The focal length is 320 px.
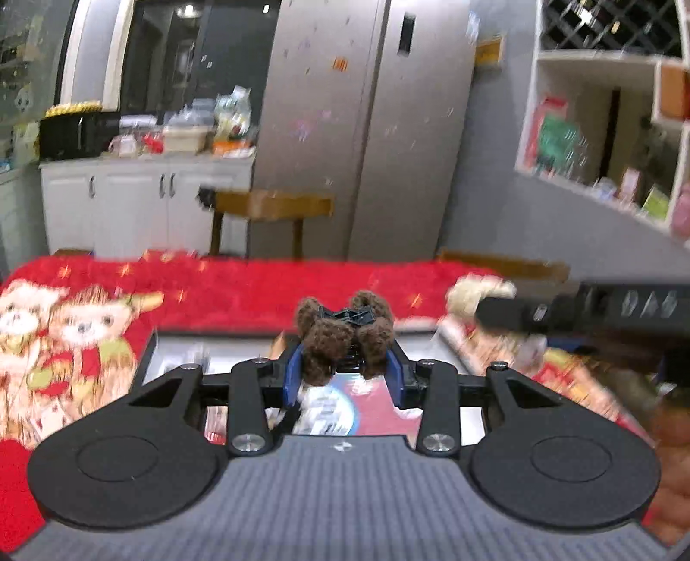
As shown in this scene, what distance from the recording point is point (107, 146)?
1.405m

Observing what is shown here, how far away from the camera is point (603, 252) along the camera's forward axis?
782 millimetres

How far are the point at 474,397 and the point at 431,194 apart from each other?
1497 millimetres

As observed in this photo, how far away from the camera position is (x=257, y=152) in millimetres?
1218

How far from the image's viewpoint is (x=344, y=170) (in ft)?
4.388

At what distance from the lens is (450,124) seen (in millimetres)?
1349

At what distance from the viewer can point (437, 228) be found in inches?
62.18

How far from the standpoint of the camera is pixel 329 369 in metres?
0.139

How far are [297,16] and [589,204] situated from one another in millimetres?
1292

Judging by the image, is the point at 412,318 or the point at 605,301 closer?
the point at 605,301

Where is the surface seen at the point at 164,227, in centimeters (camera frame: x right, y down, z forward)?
(-99.3, -24.0, 157.4)

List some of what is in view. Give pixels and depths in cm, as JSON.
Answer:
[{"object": "fridge", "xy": [366, 130], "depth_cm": 128.1}, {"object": "fuzzy bear clip", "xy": [343, 337], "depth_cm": 13.8}, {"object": "tray", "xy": [149, 352], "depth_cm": 26.6}, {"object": "blanket", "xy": [242, 289], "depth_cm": 45.7}, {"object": "chair", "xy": [270, 207], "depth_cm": 100.8}]

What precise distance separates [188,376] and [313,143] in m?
1.298

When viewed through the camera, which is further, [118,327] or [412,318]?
[412,318]

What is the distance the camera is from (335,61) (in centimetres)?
111.4

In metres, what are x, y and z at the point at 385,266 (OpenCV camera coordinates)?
(0.077, -0.009, 0.613)

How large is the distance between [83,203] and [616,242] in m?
2.427

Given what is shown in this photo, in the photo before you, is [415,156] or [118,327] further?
[415,156]
